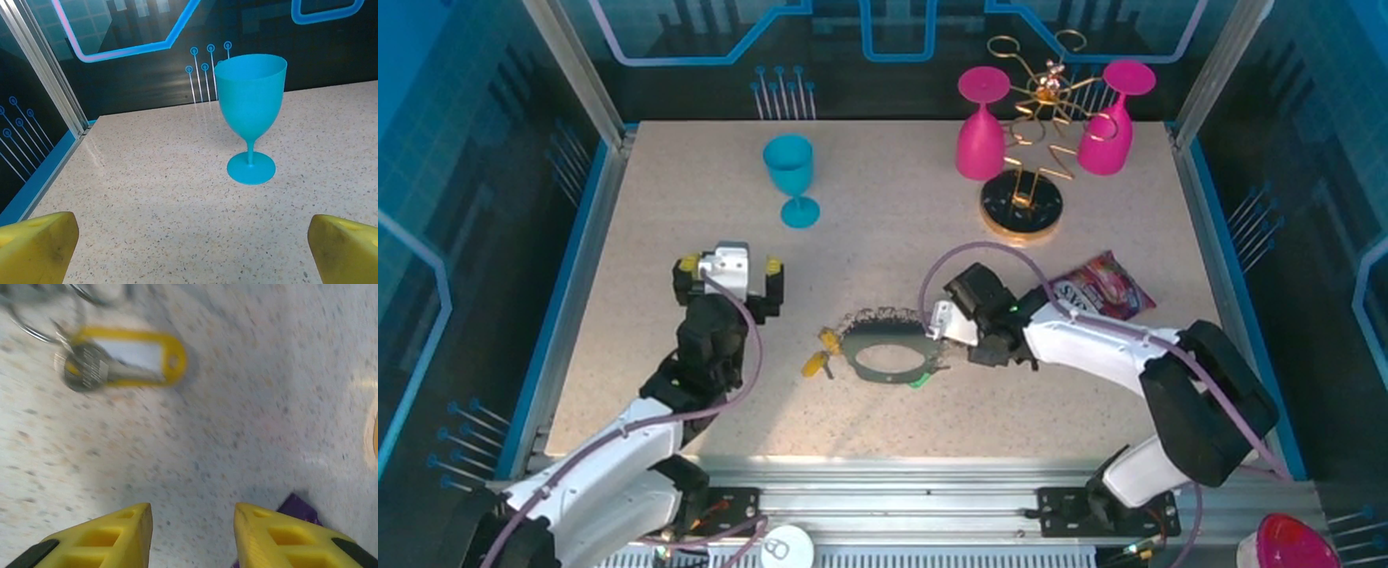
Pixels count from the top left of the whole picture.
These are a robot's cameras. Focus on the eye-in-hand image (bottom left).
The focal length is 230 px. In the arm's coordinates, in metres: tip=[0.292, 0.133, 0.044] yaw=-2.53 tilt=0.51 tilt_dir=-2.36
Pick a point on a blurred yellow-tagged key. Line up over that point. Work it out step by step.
Blurred yellow-tagged key: at (121, 358)
Where the gripper would land: (162, 475)
Offset right in the image ≈ -0.013 m
Offset up in the image ≈ 0.059 m
Image right, in the arm's axes = (cos(yaw), sin(yaw)) = (cos(-2.53), sin(-2.53)) = (-0.819, -0.574)
Image up, in the arm's axes = (-sin(yaw), cos(yaw)) = (0.574, -0.819)
Move = offset right × image right + offset up × image up = -0.013 × (-0.819, -0.574) + 0.059 × (0.574, -0.819) = (0.045, -0.041) m
New position = tip + move = (0.292, 0.133) + (0.045, -0.041) = (0.337, 0.092) m
Length of the move = √(0.045² + (-0.041)²) = 0.061 m
Lined up to begin with (within 0.02 m)? 0.061 ≥ 0.02, so no
